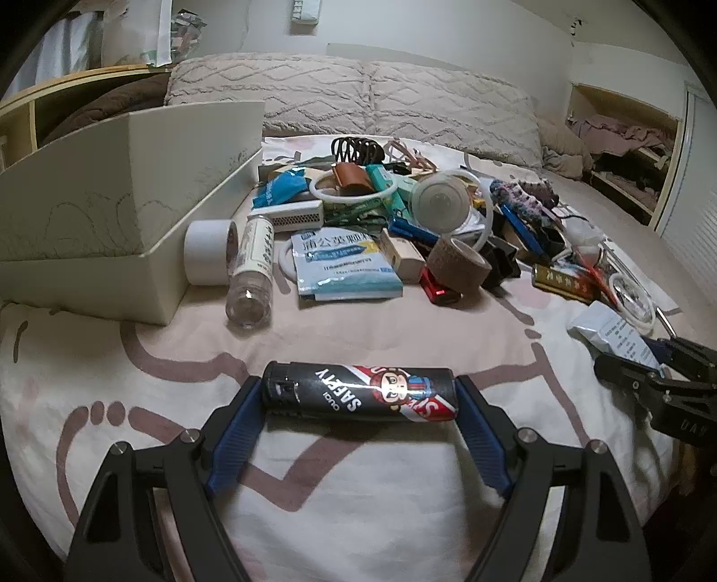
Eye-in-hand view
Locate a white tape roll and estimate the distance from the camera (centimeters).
column 206, row 258, 14.4 centimetres
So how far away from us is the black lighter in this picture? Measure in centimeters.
roughly 10.2 centimetres
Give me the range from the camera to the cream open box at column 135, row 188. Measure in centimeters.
roughly 8.5 centimetres
